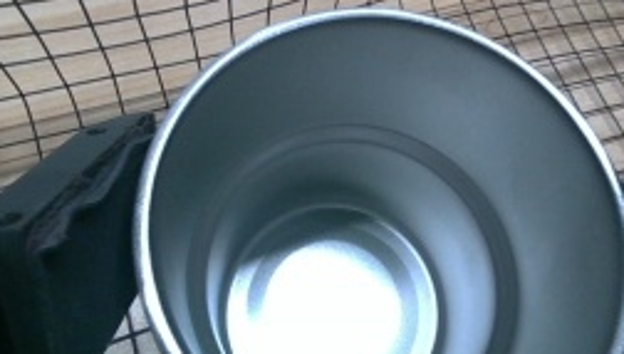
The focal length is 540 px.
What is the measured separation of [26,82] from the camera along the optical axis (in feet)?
0.58

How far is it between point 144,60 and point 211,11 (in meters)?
0.03

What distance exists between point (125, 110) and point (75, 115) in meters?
0.01

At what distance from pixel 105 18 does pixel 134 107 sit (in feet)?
0.12

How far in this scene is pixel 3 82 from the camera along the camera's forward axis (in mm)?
176

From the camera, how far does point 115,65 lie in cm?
18.2

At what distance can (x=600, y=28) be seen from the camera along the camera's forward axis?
0.21m

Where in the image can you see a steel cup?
[380,261]

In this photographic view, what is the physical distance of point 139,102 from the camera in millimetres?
178

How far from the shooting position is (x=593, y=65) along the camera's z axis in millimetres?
205

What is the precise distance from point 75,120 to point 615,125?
191 mm

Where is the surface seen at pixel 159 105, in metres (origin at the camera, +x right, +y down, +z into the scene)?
(-0.049, -0.024, 0.179)

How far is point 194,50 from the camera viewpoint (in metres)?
0.18

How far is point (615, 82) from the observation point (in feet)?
0.67

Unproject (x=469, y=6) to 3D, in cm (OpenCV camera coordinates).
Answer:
(6.4, -6.9, 20.9)
